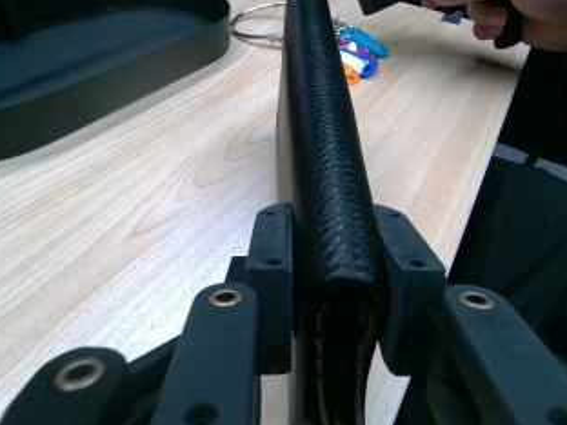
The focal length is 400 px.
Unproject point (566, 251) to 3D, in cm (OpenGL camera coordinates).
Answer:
(20.1, -2.8, -27.5)

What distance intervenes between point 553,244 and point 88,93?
33.1 centimetres

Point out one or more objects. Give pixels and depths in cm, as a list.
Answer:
- black wallet (322, 160): 9.9 cm

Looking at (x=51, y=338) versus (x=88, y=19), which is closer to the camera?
(x=51, y=338)

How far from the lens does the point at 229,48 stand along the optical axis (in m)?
0.361

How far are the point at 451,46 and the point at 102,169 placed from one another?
37.2 centimetres

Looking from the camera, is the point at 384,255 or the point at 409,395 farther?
the point at 409,395

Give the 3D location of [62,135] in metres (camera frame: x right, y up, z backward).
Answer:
(-0.136, 0.048, -0.245)

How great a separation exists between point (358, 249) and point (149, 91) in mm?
255

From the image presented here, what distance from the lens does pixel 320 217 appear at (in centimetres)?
8.8

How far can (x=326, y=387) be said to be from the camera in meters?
0.083

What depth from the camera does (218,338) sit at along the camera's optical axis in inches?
2.37

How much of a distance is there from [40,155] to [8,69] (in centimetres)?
11.4

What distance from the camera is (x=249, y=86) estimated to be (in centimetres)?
31.4

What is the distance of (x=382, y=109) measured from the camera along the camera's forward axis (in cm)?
30.6

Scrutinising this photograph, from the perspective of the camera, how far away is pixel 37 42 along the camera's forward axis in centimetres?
32.9

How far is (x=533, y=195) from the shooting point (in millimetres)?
316
